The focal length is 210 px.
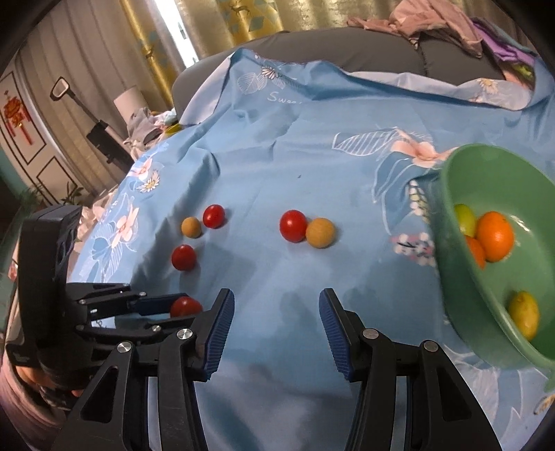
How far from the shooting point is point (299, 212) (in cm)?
19.6

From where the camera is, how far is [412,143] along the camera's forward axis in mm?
213

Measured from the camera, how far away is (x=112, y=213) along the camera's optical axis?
0.366m

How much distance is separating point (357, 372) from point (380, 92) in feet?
1.803

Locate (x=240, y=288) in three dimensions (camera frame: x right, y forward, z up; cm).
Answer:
(-3.3, 19.2, -4.7)

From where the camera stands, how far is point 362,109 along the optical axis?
1.131 ft

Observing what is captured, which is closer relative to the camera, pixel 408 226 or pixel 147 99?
pixel 408 226

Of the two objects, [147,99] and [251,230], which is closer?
[251,230]

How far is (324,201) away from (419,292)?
14.3 cm

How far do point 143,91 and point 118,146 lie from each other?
384 mm

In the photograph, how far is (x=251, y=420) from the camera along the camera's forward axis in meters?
0.108

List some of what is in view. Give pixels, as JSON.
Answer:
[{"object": "green bowl", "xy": [468, 173]}]

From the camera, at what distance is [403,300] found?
0.124 m

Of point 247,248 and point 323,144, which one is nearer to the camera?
point 247,248

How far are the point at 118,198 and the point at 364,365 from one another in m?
0.528

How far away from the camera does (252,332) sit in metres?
0.161

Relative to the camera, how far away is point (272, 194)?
259 mm

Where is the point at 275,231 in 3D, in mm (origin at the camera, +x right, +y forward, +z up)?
(-1, 221, 6)
